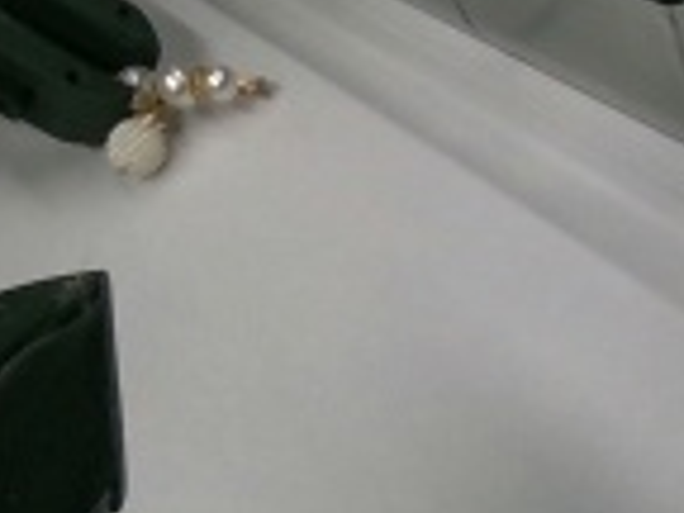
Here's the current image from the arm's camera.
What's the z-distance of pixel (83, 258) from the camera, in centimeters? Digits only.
22.8
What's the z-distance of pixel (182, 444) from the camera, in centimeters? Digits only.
18.7
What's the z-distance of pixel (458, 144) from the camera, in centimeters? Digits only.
19.4
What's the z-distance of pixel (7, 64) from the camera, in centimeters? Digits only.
22.5
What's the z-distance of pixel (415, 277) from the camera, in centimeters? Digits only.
18.2
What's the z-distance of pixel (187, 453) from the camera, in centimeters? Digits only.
18.5
